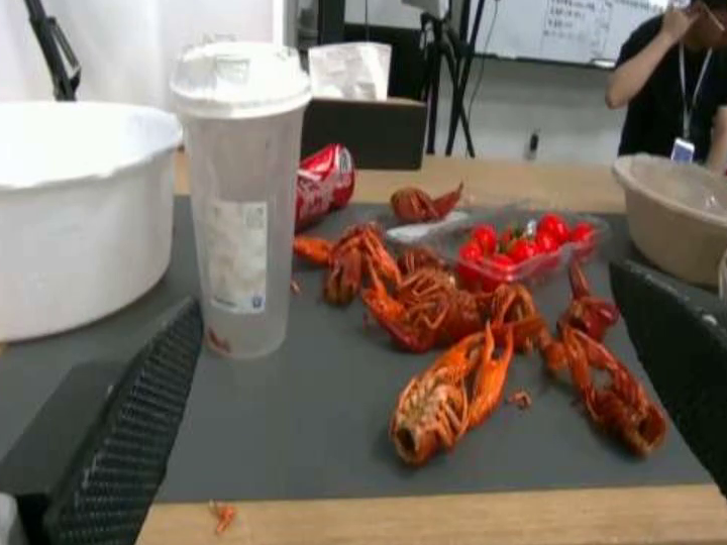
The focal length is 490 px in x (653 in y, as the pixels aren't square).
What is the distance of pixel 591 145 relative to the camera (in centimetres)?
306.9

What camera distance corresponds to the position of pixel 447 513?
24.6cm

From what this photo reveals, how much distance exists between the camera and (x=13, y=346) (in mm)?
328

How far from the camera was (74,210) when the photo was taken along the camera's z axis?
12.20 inches

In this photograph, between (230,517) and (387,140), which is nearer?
(230,517)

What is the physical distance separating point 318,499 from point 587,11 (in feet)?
9.52

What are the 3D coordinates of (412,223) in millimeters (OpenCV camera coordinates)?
(55, -41, 555)

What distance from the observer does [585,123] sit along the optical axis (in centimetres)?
301.9

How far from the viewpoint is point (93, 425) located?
79 millimetres

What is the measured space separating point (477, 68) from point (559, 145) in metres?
0.67

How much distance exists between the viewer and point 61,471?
0.07 metres

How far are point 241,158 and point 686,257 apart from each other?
43.0 cm

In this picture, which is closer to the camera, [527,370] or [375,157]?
[527,370]

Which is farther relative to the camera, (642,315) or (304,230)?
(304,230)

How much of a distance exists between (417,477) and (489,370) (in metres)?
0.08

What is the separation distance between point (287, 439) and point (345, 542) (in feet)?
0.21

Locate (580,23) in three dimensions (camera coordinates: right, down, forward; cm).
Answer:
(117.4, -101.2, 263.1)

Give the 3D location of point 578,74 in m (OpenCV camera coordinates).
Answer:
(1.281, -0.888, 2.909)

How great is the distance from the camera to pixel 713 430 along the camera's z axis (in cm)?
8.7

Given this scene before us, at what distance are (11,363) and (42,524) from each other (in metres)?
0.31

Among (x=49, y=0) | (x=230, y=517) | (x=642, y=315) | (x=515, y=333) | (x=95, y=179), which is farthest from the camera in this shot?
(x=49, y=0)

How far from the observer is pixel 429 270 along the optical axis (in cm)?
39.4

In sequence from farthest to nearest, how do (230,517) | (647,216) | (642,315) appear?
(647,216)
(230,517)
(642,315)
